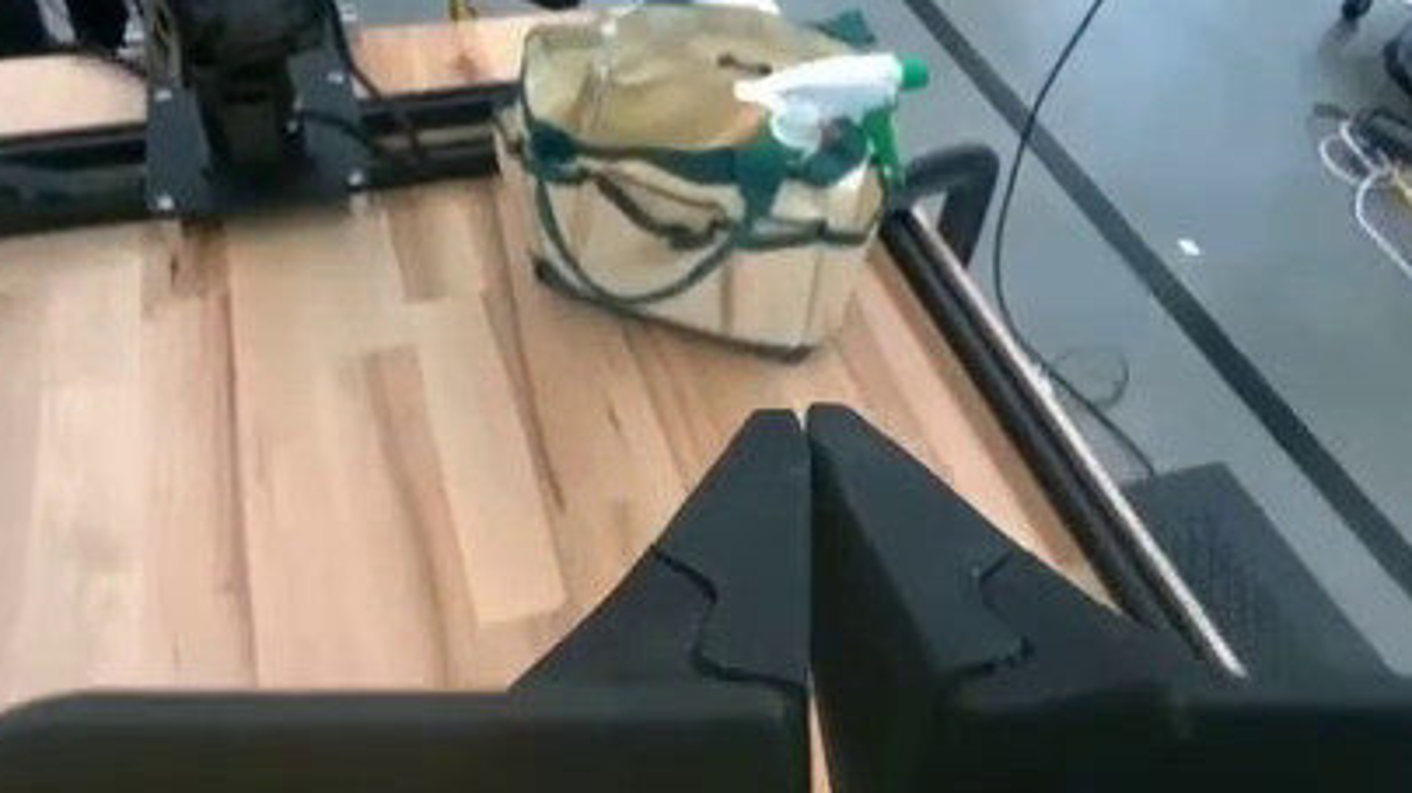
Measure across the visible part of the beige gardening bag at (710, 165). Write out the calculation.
True size ≈ 19.3 cm
Edges: (510, 109), (883, 215)
Size in the image = √((883 − 510)² + (215 − 109)²) = 388 px
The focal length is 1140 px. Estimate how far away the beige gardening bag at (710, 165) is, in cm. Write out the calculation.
Distance from the camera = focal length × true size / size in the image = 1140 × 19.3 / 388 = 56.7 cm
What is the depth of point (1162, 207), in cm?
220.8
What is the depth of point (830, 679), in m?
0.088
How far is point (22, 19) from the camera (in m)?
1.070
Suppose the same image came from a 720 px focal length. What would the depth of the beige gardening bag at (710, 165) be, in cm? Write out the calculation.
Distance from the camera = focal length × true size / size in the image = 720 × 19.3 / 388 = 35.8 cm
